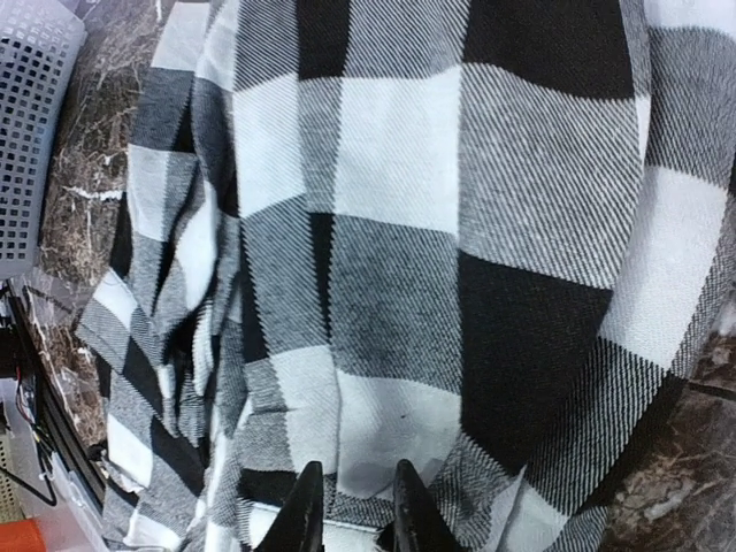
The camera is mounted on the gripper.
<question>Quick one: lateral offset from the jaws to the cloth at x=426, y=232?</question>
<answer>right by 1.4 cm</answer>
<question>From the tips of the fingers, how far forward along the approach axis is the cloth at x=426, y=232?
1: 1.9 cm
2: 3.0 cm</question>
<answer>1: 1.9 cm</answer>
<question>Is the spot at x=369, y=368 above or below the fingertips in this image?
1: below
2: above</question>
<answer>2: above</answer>
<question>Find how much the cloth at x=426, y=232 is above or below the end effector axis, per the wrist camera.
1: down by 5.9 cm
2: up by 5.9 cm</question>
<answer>2: up by 5.9 cm</answer>
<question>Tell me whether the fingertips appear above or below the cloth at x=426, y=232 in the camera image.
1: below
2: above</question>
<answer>1: below</answer>
